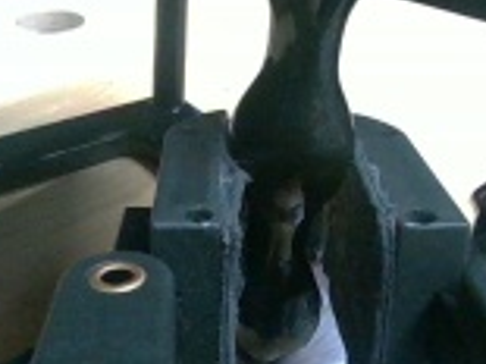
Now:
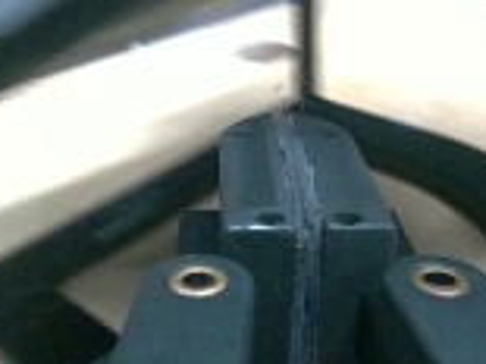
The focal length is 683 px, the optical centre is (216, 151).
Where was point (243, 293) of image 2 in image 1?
on the gripper
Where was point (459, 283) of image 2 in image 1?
on the gripper
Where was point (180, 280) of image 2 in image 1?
on the gripper
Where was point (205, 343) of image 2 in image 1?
on the gripper
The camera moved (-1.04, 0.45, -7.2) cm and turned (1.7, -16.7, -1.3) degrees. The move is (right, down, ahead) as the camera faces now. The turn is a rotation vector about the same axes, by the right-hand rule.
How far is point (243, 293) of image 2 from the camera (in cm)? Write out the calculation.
Match in image 1: it moves with the camera, so can't triangulate
Depth ≈ 7.2 cm
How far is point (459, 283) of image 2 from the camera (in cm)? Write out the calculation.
Match in image 1: it moves with the camera, so can't triangulate
Depth ≈ 7.4 cm
